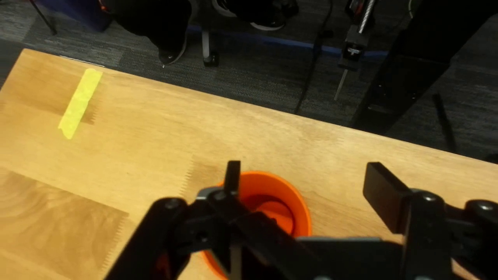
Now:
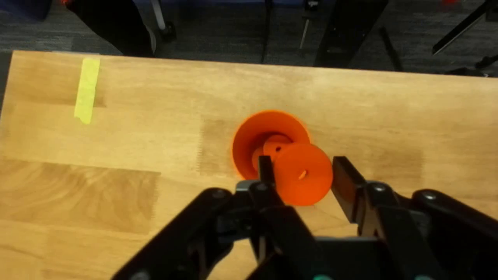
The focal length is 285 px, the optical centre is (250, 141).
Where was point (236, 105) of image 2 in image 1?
[236, 152]
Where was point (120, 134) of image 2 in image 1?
[99, 158]
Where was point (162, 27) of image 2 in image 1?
[206, 55]
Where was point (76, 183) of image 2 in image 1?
[35, 203]
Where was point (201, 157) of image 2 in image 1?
hidden
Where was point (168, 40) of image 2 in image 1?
[210, 68]
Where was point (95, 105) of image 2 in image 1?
[83, 120]
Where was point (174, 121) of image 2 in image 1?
[160, 156]
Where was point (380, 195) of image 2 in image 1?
on the gripper
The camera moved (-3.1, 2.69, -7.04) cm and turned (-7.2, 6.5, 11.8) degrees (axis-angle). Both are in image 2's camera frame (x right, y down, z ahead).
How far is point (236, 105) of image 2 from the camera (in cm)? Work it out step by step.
Match in image 1: (236, 152)
Lens distortion: small
Without the rotation = (236, 152) rotated by (7.2, -6.5, -11.8) degrees = (202, 122)
Disparity in x = 202 - 236 = -34 px
Pixels from centre = 202 - 250 = -48 px
Depth = (focal length * move right - pixels from centre * move ahead) / disparity = (285 * (-3.1) - (-48) * (-7.04)) / (-34) = (-883.5 - 337.92) / (-34) = -1221.42 / (-34) = 35.9 cm
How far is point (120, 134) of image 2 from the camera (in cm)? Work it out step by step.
Match in image 1: (99, 158)
Lens distortion: small
Without the rotation = (99, 158) rotated by (7.2, -6.5, -11.8) degrees = (60, 158)
Disparity in x = 60 - 120 = -60 px
Pixels from centre = 60 - 250 = -190 px
Depth = (focal length * move right - pixels from centre * move ahead) / disparity = (285 * (-3.1) - (-190) * (-7.04)) / (-60) = (-883.5 - 1337.6) / (-60) = -2221.1 / (-60) = 37.0 cm
